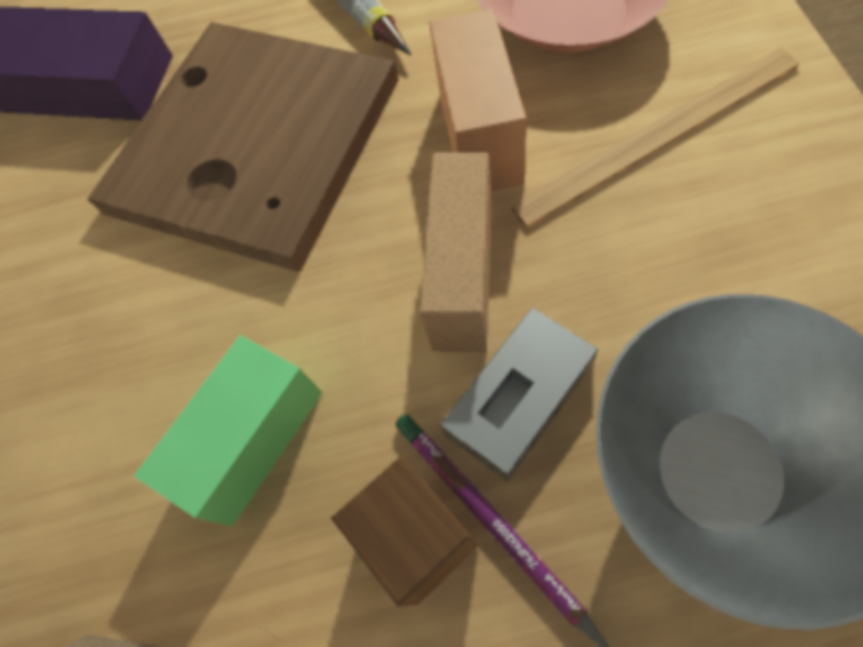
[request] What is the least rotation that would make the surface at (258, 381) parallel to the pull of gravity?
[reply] 90 degrees
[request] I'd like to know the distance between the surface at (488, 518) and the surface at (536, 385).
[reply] 5 centimetres
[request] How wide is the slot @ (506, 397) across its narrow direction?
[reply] 1 centimetre
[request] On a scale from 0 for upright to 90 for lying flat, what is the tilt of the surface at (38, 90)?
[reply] 0 degrees
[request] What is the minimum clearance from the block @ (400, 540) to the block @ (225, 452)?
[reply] 5 centimetres
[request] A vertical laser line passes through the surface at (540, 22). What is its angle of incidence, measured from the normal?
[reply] 0 degrees
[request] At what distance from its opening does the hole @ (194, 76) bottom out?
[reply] 1 centimetre
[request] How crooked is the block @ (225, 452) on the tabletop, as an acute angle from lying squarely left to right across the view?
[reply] 59 degrees
